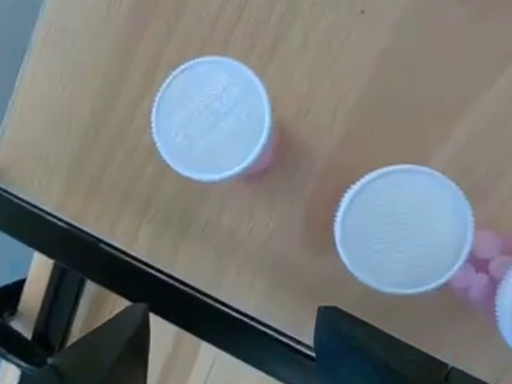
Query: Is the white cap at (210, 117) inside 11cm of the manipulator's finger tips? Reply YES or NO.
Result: YES.
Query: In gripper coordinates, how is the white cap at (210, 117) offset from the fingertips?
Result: Left 0.8cm, up 4.7cm and forward 0.6cm.
